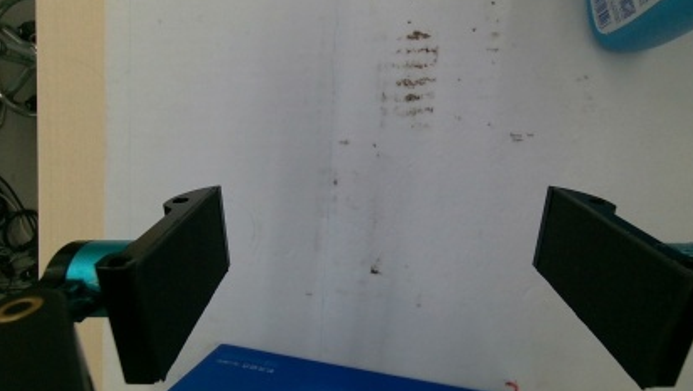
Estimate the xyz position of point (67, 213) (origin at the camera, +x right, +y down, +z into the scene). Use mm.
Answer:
(-268, 18, 349)

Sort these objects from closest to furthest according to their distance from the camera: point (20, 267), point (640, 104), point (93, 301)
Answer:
1. point (93, 301)
2. point (640, 104)
3. point (20, 267)

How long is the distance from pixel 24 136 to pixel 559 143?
1469 mm

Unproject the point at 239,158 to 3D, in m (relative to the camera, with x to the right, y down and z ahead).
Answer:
(-0.089, -0.030, 0.302)

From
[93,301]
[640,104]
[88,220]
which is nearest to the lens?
[93,301]

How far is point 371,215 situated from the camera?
28.5 centimetres

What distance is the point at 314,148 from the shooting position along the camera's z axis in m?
0.29

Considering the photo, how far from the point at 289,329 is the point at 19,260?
4.406 ft

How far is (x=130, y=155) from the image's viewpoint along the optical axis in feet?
1.05

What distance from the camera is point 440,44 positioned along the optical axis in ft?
0.87

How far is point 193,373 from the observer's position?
275 mm

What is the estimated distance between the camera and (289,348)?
0.31m

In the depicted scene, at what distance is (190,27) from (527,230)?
12.26 inches

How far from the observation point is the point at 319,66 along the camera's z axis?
28.4 cm

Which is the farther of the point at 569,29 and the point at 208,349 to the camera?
the point at 208,349

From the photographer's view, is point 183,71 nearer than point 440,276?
No

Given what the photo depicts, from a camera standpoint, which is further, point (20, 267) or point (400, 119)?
point (20, 267)

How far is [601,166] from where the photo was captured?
0.829ft

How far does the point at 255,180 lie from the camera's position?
30.0 centimetres

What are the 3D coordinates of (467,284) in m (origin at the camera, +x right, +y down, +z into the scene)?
(0.092, 0.068, 0.276)

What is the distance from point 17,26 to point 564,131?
1461mm

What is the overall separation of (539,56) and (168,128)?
297 millimetres

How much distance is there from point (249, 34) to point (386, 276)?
22.2 cm
